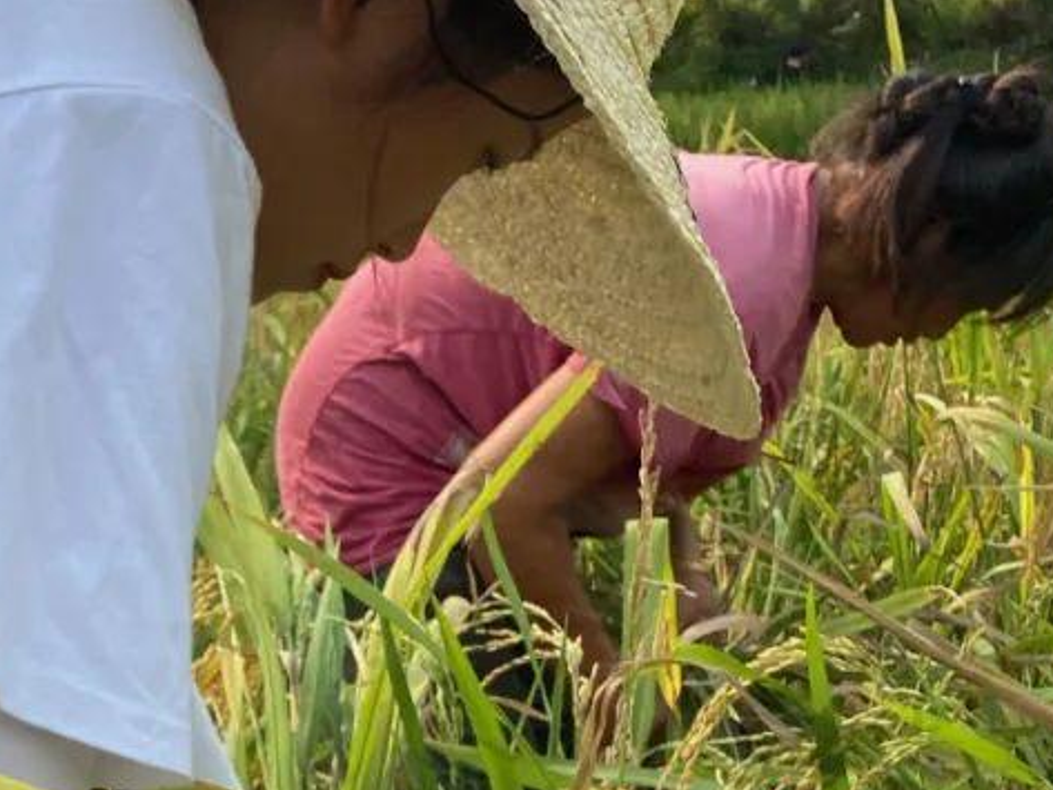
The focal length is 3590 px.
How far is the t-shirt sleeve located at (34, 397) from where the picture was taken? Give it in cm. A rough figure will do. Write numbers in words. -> One hundred seven centimetres.
